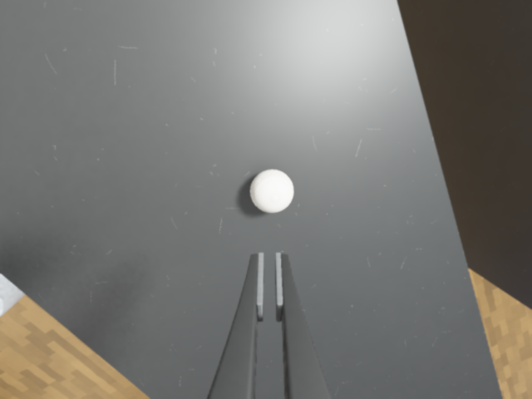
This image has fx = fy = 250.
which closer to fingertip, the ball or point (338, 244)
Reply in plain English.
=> It's the ball that's closer.
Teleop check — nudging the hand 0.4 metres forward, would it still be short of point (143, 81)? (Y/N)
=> N
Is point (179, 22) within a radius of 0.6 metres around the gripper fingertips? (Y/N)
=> Y
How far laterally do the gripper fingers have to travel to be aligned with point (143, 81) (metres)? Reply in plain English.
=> Roughly 0.148 metres to the left.
